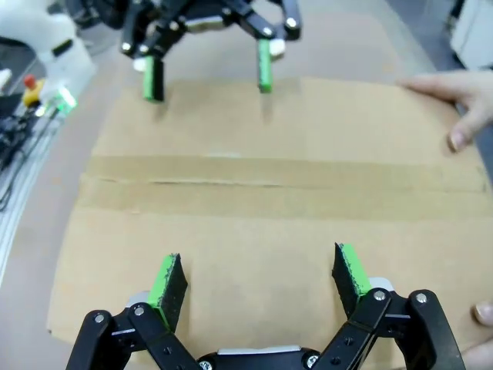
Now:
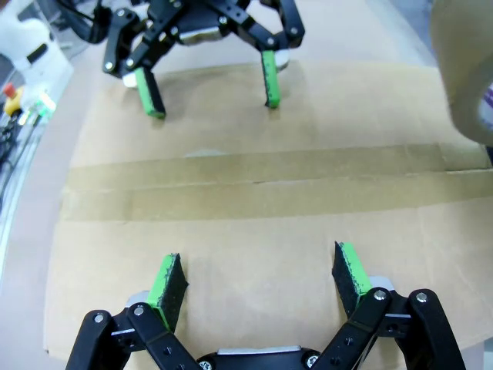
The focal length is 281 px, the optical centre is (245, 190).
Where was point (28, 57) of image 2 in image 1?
[53, 50]
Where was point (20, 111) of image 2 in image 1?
[38, 103]
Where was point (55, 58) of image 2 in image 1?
[78, 55]
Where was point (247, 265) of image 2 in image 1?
[250, 261]
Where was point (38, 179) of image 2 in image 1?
[51, 169]
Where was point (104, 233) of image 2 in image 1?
[116, 221]
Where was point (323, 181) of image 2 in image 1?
[327, 190]
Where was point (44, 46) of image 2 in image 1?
[70, 42]
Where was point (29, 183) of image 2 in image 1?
[42, 172]
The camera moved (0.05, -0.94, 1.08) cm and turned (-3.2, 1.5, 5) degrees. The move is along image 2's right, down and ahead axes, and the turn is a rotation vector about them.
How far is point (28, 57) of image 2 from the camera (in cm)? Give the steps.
In image 1: (53, 50)
Lens distortion: too large to triangulate
Estimated depth: about 39.7 cm
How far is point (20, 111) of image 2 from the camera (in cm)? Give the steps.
In image 1: (38, 103)
Lens distortion: too large to triangulate
Estimated depth: about 55.7 cm
